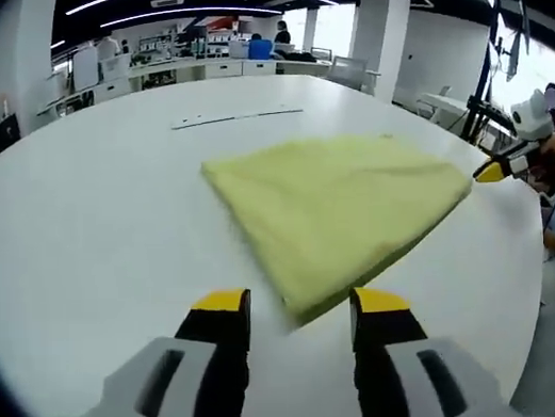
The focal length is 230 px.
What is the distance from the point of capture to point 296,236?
0.183 meters

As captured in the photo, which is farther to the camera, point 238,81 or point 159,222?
point 238,81

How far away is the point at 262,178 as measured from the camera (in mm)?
241

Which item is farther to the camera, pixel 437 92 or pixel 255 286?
pixel 437 92

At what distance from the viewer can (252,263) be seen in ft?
0.533

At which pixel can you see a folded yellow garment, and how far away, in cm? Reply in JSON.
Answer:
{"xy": [336, 202], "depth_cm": 22.0}

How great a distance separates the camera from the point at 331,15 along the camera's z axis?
4.173m

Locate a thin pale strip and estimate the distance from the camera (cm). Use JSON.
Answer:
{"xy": [233, 117], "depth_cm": 40.8}

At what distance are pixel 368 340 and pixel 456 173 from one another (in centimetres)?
37.1

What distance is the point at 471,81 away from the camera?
104.52 inches

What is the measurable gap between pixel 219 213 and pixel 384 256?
148mm

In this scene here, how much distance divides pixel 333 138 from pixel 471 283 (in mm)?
298

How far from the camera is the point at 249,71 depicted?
2068 millimetres

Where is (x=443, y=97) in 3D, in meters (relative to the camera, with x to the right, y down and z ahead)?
(1.839, -1.229, 1.778)

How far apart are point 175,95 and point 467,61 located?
518.0 cm

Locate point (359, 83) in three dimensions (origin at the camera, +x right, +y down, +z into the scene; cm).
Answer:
(98.9, -153.6, 233.7)

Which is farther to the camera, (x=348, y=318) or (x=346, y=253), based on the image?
(x=346, y=253)

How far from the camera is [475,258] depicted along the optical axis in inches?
6.29

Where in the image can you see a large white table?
[64, 223]

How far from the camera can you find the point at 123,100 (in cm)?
60.6
